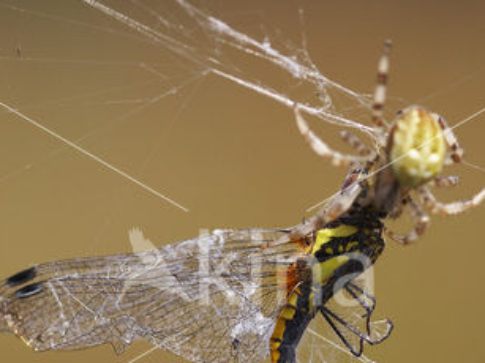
<question>Could you estimate how far the point at (x=54, y=280) is from the camera?
(A) 6.4 cm (B) 10.6 cm</question>
<answer>(A)</answer>
<question>In this picture, how far from the camera is the point at (x=161, y=261)?
(A) 57.9 cm (B) 6.8 cm (C) 28.3 cm (D) 13.9 cm</question>
<answer>(B)</answer>
<question>In the actual world, the spider at (x=391, y=168) is how far from the point at (x=98, y=305)?
(A) 9.7 cm (B) 5.1 cm (C) 2.7 cm</question>
<answer>(C)</answer>
<question>Please estimate how far the point at (x=54, y=280) lies from the point at (x=161, y=261).
(A) 9.4 cm (B) 0.9 cm (C) 2.0 cm (D) 4.3 cm</question>
<answer>(B)</answer>
<question>is the spider further away than 10 cm from cam
(A) Yes (B) No</question>
<answer>(B)</answer>
<question>Work out how far the point at (x=316, y=269) is from the camera's viewpoint.
(A) 4.9 cm (B) 3.3 cm (C) 7.1 cm</question>
<answer>(C)</answer>
<question>Tell me how far into the scene the point at (x=98, y=305) sits, measured from the camera.
(A) 6.7 cm (B) 12.6 cm</question>
<answer>(A)</answer>
